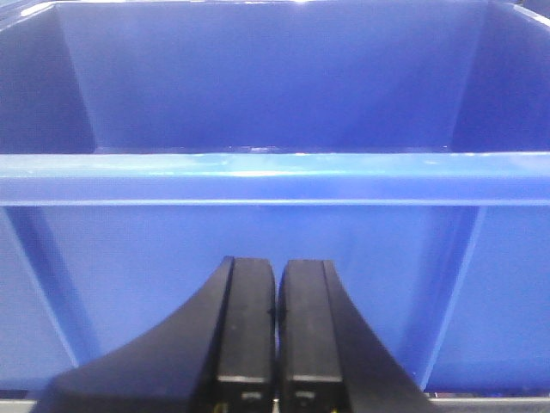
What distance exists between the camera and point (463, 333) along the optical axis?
0.754 ft

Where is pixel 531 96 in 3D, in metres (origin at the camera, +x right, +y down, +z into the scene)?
(0.214, -0.073, 0.343)

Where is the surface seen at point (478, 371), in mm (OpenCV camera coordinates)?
(123, 106, 246)

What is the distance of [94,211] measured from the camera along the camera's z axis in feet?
0.605

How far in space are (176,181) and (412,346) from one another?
16.4cm

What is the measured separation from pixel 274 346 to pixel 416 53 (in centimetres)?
44.3

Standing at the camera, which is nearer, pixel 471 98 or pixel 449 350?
pixel 449 350

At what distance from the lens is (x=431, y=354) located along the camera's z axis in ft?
0.745

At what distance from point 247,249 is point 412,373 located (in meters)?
0.132

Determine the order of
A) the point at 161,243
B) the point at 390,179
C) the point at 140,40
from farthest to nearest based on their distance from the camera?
the point at 140,40, the point at 161,243, the point at 390,179

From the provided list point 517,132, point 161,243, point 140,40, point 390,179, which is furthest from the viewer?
point 140,40

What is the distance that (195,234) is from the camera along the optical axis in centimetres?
19.3

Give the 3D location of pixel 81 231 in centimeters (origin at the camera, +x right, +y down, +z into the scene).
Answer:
(-8.3, 2.0, 19.3)

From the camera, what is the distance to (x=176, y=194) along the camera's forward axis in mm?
164

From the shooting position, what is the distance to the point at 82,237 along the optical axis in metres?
0.196

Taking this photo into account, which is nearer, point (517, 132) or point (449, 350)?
point (449, 350)

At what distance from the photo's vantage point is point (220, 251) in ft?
0.656

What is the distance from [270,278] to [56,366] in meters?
0.205

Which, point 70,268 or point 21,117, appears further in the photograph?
point 21,117

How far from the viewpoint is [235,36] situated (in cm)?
45.1

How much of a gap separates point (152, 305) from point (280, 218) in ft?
0.303

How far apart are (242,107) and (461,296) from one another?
33.9cm

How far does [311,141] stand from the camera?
0.511 m
